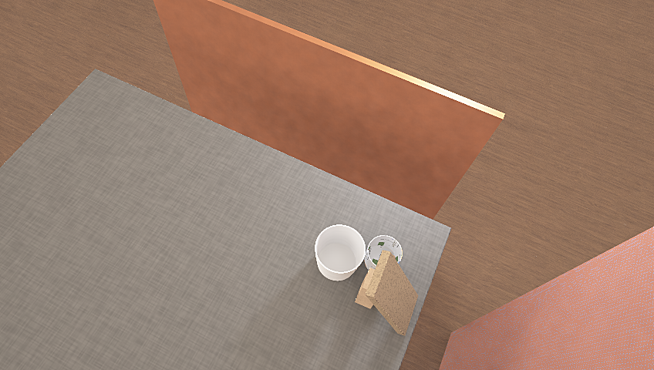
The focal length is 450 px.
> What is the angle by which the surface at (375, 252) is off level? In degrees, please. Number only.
0
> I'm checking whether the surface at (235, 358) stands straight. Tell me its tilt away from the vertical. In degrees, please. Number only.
90
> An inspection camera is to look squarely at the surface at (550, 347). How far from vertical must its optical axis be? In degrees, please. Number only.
90
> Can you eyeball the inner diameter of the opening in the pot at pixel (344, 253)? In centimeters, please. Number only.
10.7
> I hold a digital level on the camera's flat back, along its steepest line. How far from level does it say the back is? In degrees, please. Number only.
27
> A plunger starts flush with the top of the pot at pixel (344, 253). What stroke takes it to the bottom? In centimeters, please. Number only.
9.2
